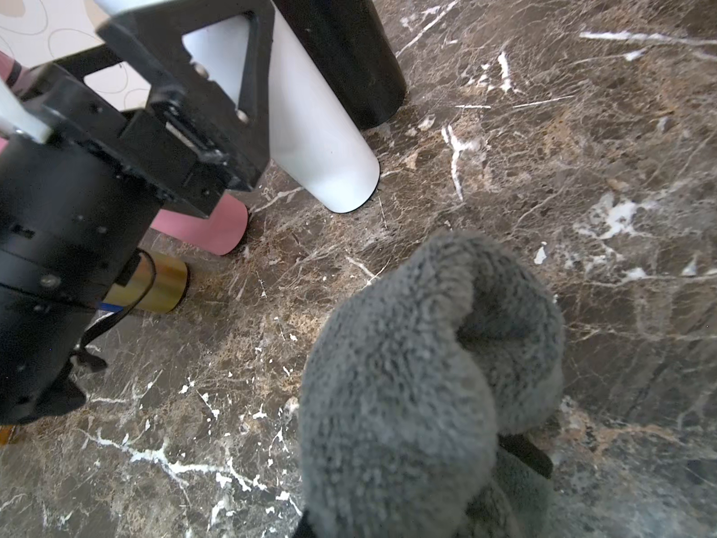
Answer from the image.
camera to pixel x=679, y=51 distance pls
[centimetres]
Around 19 cm.
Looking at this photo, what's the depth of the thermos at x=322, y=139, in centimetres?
Around 21 cm.
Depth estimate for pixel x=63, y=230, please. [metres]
Around 0.12 m.
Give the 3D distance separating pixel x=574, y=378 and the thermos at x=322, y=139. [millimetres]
Around 209 mm.
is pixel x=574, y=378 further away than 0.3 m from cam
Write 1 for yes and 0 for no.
0
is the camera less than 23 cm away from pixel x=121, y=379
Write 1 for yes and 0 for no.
0
